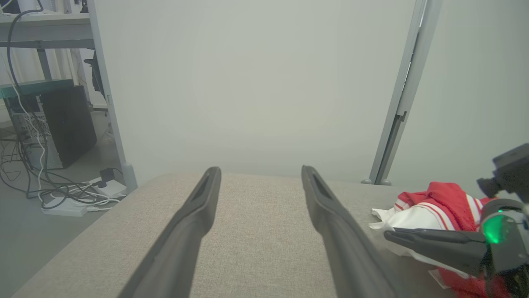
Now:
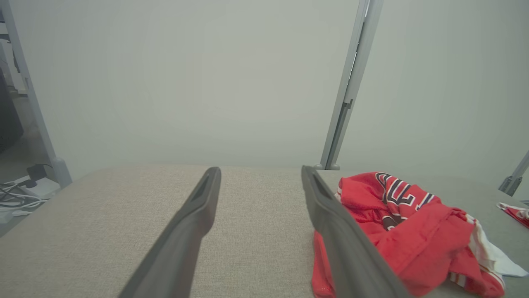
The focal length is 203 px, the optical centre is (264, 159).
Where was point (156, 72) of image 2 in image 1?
[213, 89]
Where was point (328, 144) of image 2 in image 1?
[378, 158]
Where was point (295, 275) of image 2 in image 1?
hidden
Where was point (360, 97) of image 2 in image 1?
[415, 109]
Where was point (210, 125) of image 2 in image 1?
[258, 137]
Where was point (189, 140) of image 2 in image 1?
[238, 151]
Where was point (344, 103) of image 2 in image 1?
[397, 115]
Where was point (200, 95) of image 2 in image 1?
[251, 109]
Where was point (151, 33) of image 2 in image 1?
[212, 55]
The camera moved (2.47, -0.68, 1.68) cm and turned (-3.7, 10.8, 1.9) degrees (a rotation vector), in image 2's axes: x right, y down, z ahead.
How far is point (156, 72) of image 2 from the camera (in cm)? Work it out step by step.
Match in image 1: (213, 89)
Lens distortion: small
Without the rotation = (213, 89) rotated by (3.7, -10.8, -1.9) degrees = (165, 71)
Shift in x = 165 − 156 = 9 px, too small to triangulate
Depth ≈ 59.4 cm
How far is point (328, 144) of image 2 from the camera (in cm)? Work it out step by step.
Match in image 1: (378, 158)
Lens distortion: small
Without the rotation = (378, 158) rotated by (3.7, -10.8, -1.9) degrees = (332, 143)
Shift in x = 332 − 328 = 4 px, too small to triangulate
Depth ≈ 78.8 cm
